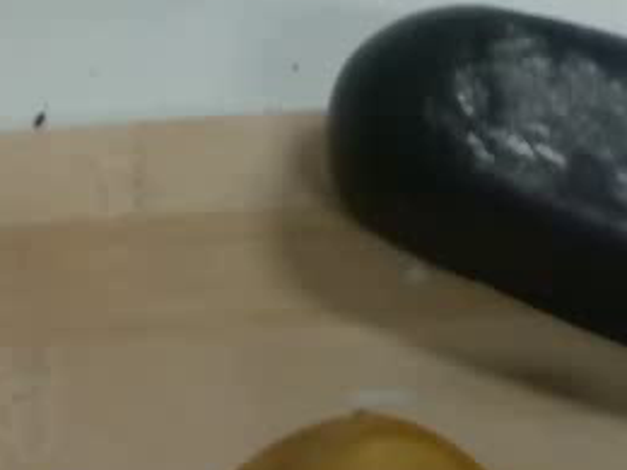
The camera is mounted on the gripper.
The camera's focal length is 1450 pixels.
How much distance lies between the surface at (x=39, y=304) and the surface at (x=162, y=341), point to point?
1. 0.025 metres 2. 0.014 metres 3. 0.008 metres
1
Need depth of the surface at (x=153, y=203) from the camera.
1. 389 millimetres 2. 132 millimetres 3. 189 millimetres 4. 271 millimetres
4
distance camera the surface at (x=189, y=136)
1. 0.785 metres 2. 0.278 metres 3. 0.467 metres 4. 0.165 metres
2
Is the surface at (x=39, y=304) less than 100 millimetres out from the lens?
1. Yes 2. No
2
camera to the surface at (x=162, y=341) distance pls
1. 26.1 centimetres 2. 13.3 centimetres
1
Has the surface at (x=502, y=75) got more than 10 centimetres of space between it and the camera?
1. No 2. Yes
2
